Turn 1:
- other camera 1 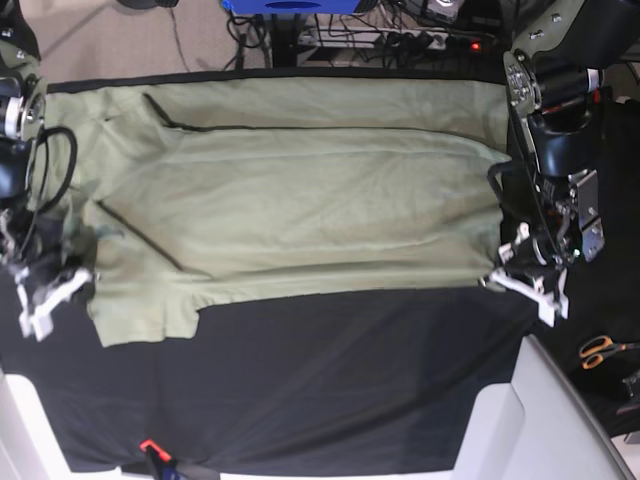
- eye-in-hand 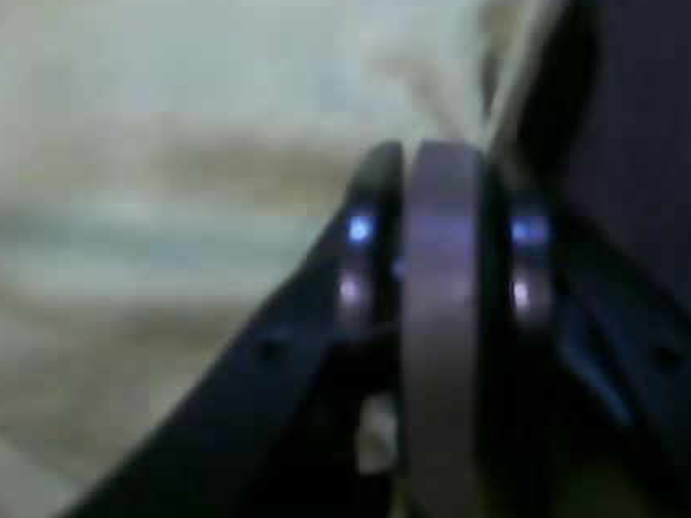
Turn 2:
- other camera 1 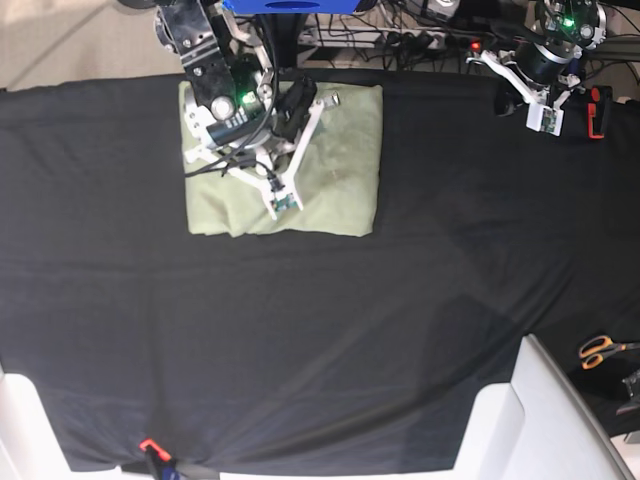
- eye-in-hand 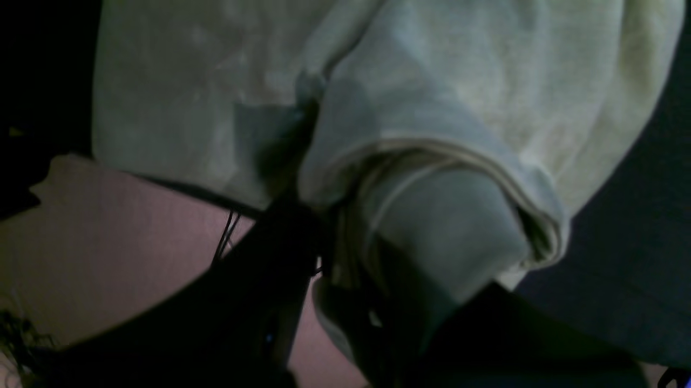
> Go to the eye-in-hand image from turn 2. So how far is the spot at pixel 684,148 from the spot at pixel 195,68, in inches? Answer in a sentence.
The estimated distance from the spot at pixel 195,68 to the spot at pixel 684,148 is 10.5 inches.
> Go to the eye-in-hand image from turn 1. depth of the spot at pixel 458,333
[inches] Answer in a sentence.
The spot at pixel 458,333 appears at a camera distance of 3.4 inches.
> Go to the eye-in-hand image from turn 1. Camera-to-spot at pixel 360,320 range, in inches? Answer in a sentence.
From where the picture was taken, the spot at pixel 360,320 is about 3.5 inches away.
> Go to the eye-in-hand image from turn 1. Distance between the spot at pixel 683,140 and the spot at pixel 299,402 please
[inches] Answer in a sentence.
The spot at pixel 683,140 and the spot at pixel 299,402 sit about 3.5 inches from each other.
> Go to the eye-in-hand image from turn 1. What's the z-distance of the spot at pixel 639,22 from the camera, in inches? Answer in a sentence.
Relative to the camera, the spot at pixel 639,22 sits at a depth of 5.6 inches.
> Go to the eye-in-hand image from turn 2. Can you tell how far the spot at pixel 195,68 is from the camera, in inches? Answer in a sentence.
The distance between the lens and the spot at pixel 195,68 is 5.9 inches.
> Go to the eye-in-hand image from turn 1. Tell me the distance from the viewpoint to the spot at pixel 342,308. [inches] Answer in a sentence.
The spot at pixel 342,308 has a depth from the camera of 3.5 inches.
